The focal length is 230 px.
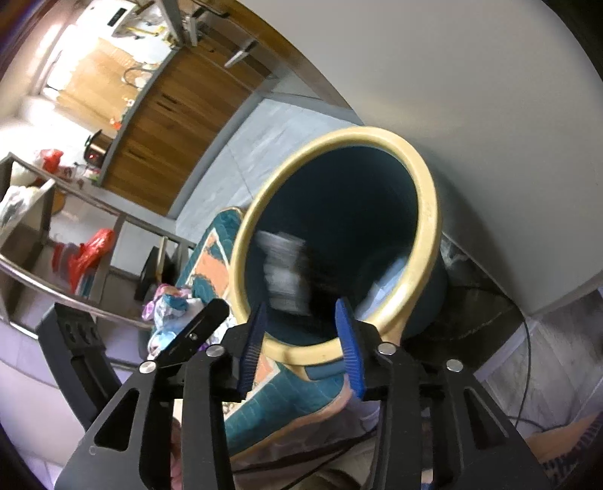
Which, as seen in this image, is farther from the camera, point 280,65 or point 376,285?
point 280,65

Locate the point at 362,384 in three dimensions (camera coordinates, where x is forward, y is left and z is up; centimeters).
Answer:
(6.2, -1.8, -4.2)

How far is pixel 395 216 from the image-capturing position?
1.000ft

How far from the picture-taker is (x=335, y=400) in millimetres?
201

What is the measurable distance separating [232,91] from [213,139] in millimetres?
378

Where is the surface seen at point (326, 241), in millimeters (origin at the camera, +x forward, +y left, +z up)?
(370, -38, 14)

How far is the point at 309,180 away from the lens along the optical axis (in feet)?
1.01

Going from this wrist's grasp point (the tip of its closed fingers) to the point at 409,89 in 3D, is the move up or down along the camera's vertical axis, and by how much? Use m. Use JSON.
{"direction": "up", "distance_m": 0.140}

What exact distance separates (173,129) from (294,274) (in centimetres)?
158.1

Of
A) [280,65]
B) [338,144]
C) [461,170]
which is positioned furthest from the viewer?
[280,65]

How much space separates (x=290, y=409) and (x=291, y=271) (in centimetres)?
17.6

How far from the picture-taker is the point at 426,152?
17.6 centimetres

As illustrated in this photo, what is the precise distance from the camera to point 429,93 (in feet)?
0.33

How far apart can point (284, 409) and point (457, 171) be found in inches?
11.40

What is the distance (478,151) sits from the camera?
106 millimetres

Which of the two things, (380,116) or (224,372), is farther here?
(380,116)

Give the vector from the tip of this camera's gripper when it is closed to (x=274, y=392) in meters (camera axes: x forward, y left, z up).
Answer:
(0.086, 0.031, -0.117)

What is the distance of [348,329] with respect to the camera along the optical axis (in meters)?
0.09

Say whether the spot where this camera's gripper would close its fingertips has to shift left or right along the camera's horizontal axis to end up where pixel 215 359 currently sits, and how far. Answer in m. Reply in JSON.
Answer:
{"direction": "left", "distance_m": 0.031}

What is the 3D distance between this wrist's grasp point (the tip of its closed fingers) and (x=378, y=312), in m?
0.05

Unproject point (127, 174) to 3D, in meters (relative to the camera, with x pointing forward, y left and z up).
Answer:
(1.312, 1.311, 0.564)

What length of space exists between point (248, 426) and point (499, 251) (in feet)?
1.20

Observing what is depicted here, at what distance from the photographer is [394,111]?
0.16m

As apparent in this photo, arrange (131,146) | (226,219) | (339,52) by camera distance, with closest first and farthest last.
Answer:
(339,52), (226,219), (131,146)

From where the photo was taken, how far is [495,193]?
12.6cm

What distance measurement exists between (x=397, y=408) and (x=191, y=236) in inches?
55.94

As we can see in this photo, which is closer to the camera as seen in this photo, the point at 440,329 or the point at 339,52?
the point at 339,52
